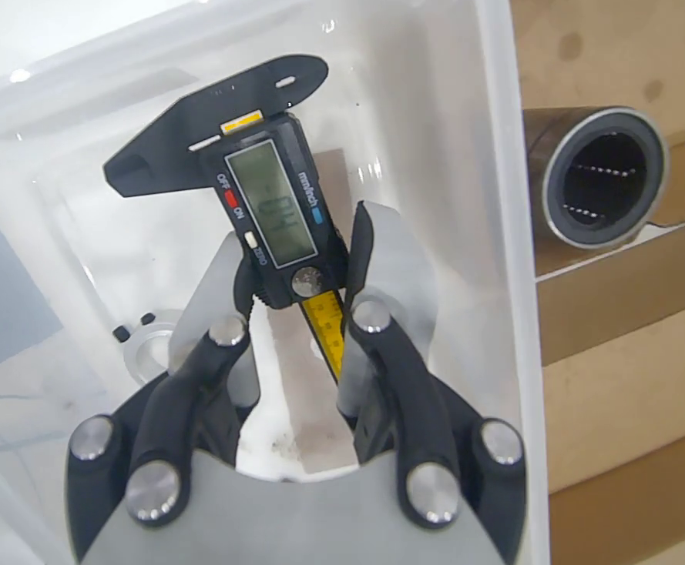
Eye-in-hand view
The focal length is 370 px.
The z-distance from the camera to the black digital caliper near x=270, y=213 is 10.7 cm.
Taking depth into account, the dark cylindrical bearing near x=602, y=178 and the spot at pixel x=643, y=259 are 10.2 cm apart.
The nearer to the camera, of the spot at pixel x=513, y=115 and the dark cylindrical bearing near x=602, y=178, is the spot at pixel x=513, y=115.
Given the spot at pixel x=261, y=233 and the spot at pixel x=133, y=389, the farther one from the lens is the spot at pixel x=133, y=389.
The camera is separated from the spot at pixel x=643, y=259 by 21.9 cm.
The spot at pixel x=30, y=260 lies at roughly 17.3 cm from the camera.
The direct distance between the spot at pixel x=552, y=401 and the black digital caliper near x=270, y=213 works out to 26.3 cm.
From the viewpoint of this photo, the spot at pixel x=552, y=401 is 28.0 cm away.
